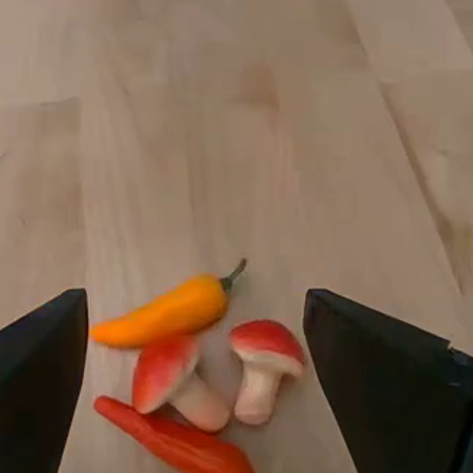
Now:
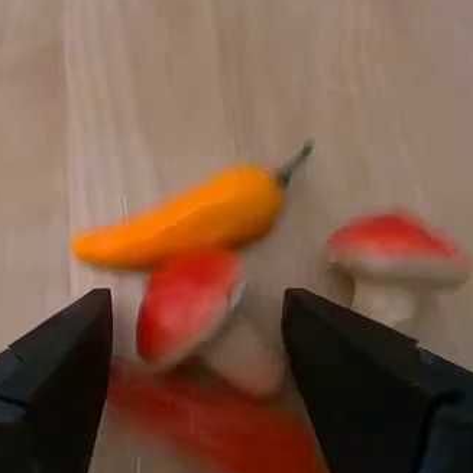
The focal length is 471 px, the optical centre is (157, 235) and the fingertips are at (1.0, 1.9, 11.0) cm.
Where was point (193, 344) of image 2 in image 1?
[163, 396]
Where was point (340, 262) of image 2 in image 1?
[234, 350]
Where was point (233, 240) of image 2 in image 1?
[192, 328]
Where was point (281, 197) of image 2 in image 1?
[226, 296]
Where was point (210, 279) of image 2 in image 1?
[175, 355]
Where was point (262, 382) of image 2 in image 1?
[212, 420]
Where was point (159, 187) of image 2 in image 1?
[147, 289]
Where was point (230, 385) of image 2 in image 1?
[191, 422]
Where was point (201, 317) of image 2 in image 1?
[168, 379]
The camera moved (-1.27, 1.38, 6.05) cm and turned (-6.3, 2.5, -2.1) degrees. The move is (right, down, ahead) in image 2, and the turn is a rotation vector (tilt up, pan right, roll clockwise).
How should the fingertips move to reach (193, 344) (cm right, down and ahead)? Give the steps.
Match in image 1: (163, 396)
Lens distortion: small
Without the rotation = (163, 396) rotated by (6.3, -2.5, 2.1) degrees = (138, 340)
Shift in x = 138 - 193 = -55 px
Pixels from centre = 138 - 157 = -19 px
Depth = (focal length * move right - pixels from centre * move ahead) / shift = (471 * (-1.27) - (-19) * 6.05) / (-55) = (-598.17 - (-114.95)) / (-55) = -483.22 / (-55) = 8.8 cm
Right of the camera = (x - centre x) * depth / focal length = (193 - 157) * 8.8 / 471 = 0.7 cm
Down from the camera = (y - centre y) * depth / focal length = (344 - 235) * 8.8 / 471 = 2.0 cm
Offset = (right, down, depth) - fingertips = (0.7, 2.0, 8.8) - (1.0, 1.9, 11.0) = (-0.3, 0.1, -2.2) cm
Would the fingertips close on that exact spot? yes
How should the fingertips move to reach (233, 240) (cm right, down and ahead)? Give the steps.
Match in image 1: (192, 328)
Lens distortion: small
Without the rotation = (192, 328) rotated by (6.3, -2.5, 2.1) degrees = (169, 276)
Shift in x = 169 - 233 = -64 px
Pixels from centre = 169 - 157 = 12 px
Depth = (focal length * move right - pixels from centre * move ahead) / shift = (471 * (-1.27) - 12 * 6.05) / (-64) = (-598.17 - 72.6) / (-64) = -670.77 / (-64) = 10.5 cm
Right of the camera = (x - centre x) * depth / focal length = (233 - 157) * 10.5 / 471 = 1.7 cm
Down from the camera = (y - centre y) * depth / focal length = (240 - 235) * 10.5 / 471 = 0.1 cm
Offset = (right, down, depth) - fingertips = (1.7, 0.1, 10.5) - (1.0, 1.9, 11.0) = (0.7, -1.8, -0.5) cm
Would the fingertips close on that exact spot? no
